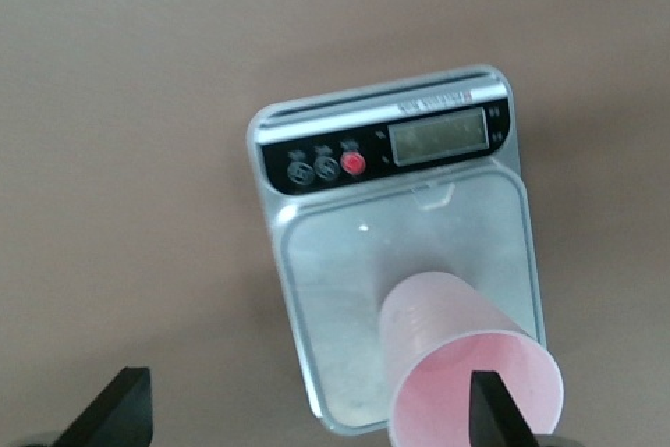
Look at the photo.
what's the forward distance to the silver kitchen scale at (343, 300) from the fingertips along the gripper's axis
0.139m.
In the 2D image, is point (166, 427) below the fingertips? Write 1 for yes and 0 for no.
1.
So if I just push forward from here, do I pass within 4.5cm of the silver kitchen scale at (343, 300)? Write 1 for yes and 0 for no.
1
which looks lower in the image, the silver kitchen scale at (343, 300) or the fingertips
The fingertips.
